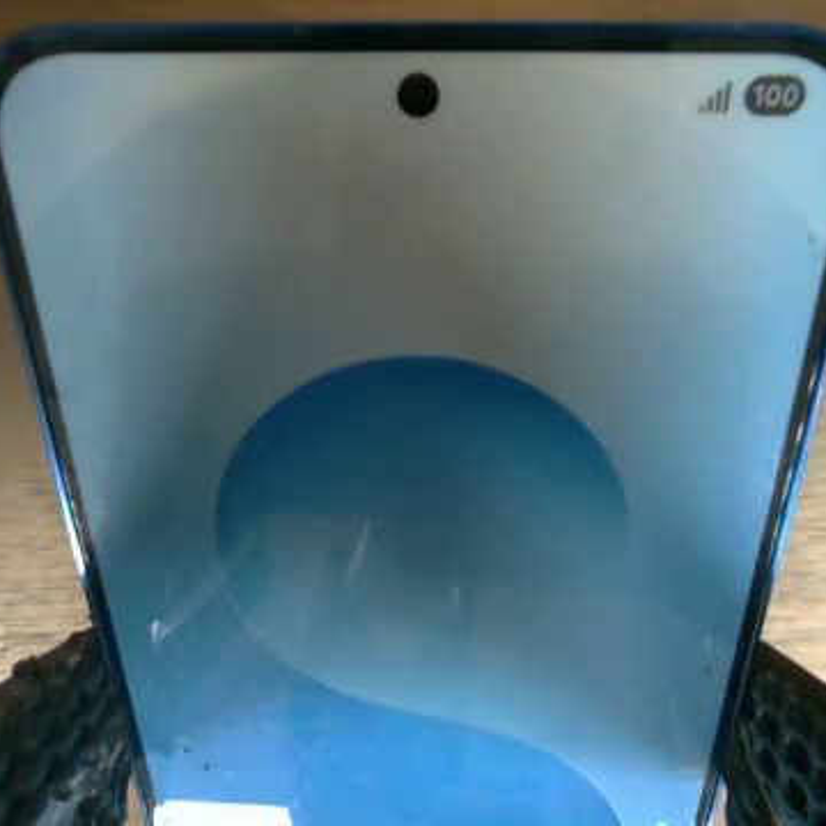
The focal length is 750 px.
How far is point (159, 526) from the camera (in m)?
0.08
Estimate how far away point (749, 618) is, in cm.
8.1
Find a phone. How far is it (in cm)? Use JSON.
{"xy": [427, 262], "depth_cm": 6.6}
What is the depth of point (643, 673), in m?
0.09
